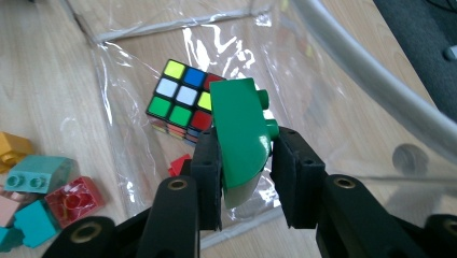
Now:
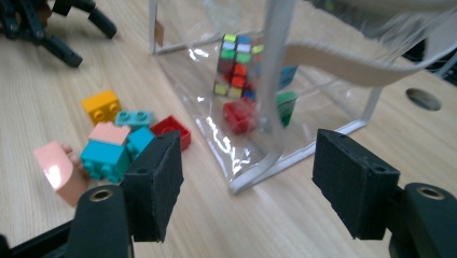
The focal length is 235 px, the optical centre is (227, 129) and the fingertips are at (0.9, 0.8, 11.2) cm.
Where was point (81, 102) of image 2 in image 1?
out of view
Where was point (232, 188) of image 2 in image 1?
out of view
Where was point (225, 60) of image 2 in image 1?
[155, 119]
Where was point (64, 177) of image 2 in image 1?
out of view
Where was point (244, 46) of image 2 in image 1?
[189, 92]
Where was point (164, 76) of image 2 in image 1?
[96, 87]
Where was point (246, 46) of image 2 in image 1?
[191, 93]
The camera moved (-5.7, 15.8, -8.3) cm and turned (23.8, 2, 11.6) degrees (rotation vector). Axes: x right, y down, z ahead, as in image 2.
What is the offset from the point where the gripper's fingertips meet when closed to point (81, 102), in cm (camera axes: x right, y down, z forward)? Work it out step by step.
In image 1: out of view, so can't triangulate
Estimated depth ≈ 23.0 cm
Right of the camera ≈ -14.5 cm
Down from the camera ≈ -2.7 cm
From the fingertips = (right, down, depth) - fingertips = (-14.5, -2.7, 23.0) - (0.9, 0.8, 11.2) = (-15.4, -3.5, 11.8) cm
Between the fingers? no
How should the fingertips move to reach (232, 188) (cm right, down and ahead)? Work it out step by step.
In image 1: out of view, so can't triangulate
Estimated depth ≈ 21.5 cm
Right of the camera = (x - centre x) · depth / focal length = (232 - 227) · 21.5 / 235 = 0.5 cm
Down from the camera = (y - centre y) · depth / focal length = (188 - 129) · 21.5 / 235 = 5.4 cm
From the fingertips = (right, down, depth) - fingertips = (0.5, 5.4, 21.5) - (0.9, 0.8, 11.2) = (-0.4, 4.6, 10.3) cm
Between the fingers? no
